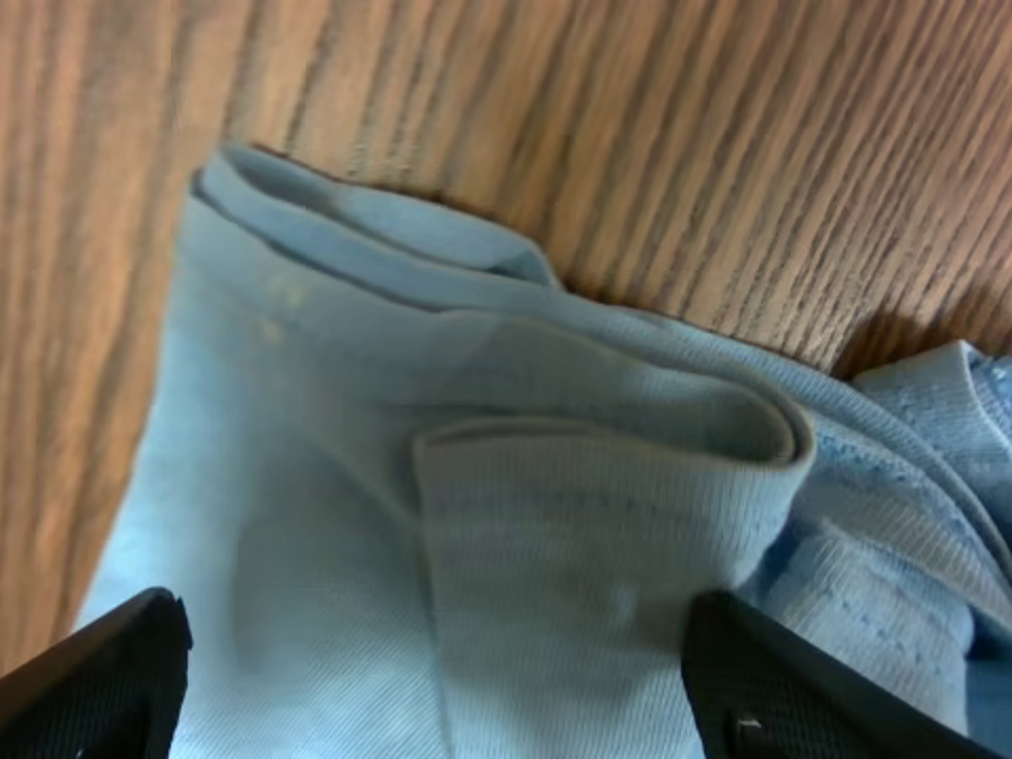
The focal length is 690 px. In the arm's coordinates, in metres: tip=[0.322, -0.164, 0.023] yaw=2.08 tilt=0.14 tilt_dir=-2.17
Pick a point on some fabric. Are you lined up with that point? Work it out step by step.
Fabric: pixel (471, 462)
Where the gripper would land: (438, 579)
Offset right in the picture ≈ 0.004 m
Offset up in the picture ≈ 0.019 m
Picture right, in the arm's axes = (cos(yaw), sin(yaw)) = (cos(2.08), sin(2.08)) = (-0.487, 0.873)
Picture up, in the arm's axes = (-sin(yaw), cos(yaw)) = (-0.873, -0.487)
Move = offset right * picture right + offset up * picture up = 0.004 * (-0.487, 0.873) + 0.019 * (-0.873, -0.487) = (-0.019, -0.006) m
New position = tip + move = (0.322, -0.164) + (-0.019, -0.006) = (0.303, -0.170) m
Length of the move = sqrt((-0.019)^2 + (-0.006)^2) = 0.01992 m
Lined up (within 0.02 m)? 0.01992 < 0.02, so yes
